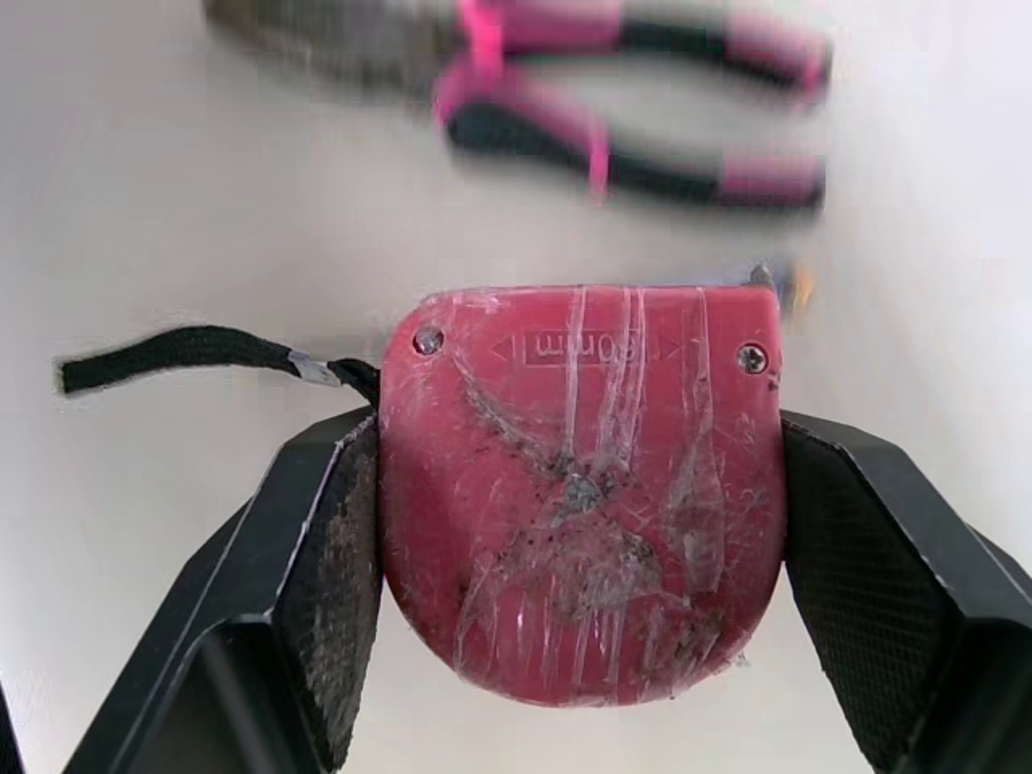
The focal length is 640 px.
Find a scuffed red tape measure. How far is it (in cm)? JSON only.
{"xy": [582, 474], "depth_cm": 8.4}
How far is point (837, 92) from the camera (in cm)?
17.3
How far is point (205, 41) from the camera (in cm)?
15.2
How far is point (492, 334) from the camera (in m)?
0.09
